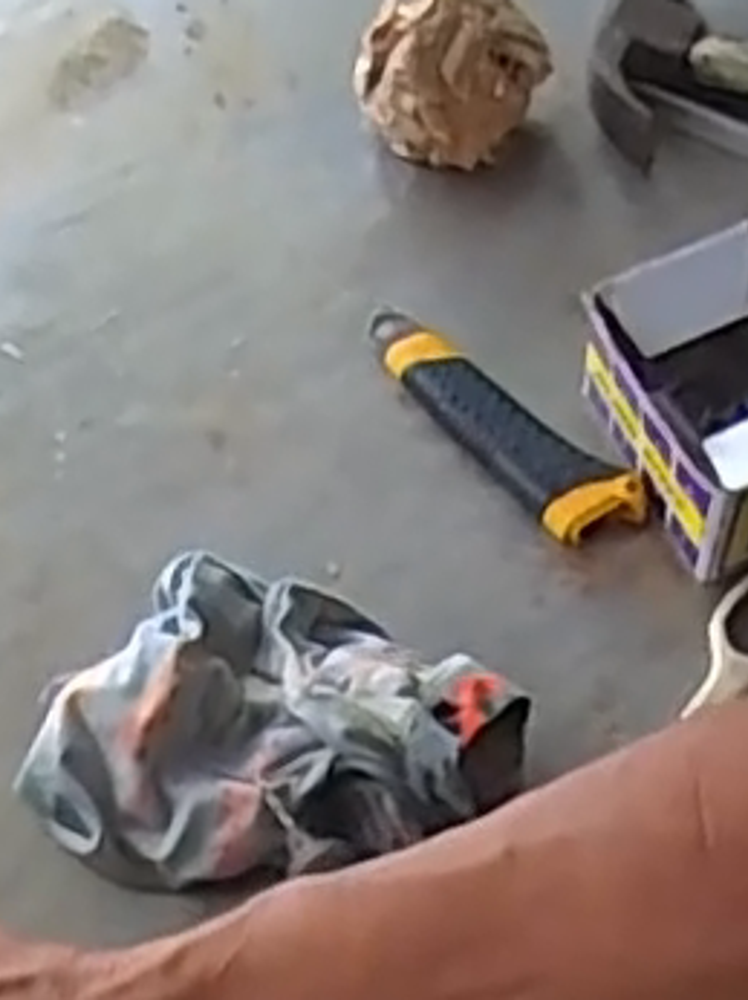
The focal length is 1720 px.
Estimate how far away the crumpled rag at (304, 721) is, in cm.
67.7
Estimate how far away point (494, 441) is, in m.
0.751
